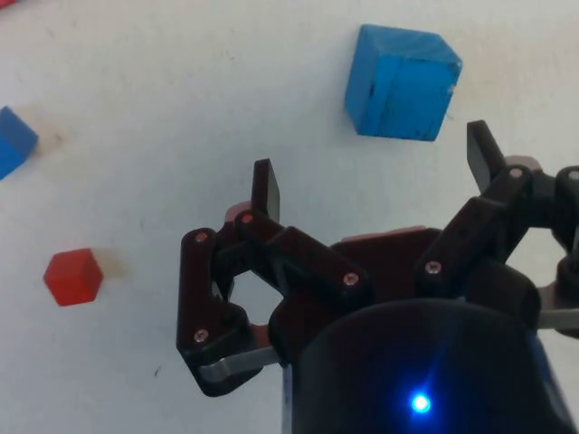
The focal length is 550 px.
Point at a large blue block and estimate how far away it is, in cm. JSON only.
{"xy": [400, 83], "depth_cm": 29.9}
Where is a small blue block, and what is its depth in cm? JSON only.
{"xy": [14, 141], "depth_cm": 33.3}
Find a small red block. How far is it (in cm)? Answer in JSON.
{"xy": [72, 275], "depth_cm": 39.7}
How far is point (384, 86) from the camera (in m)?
0.299
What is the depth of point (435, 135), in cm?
32.0
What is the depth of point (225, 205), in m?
0.401
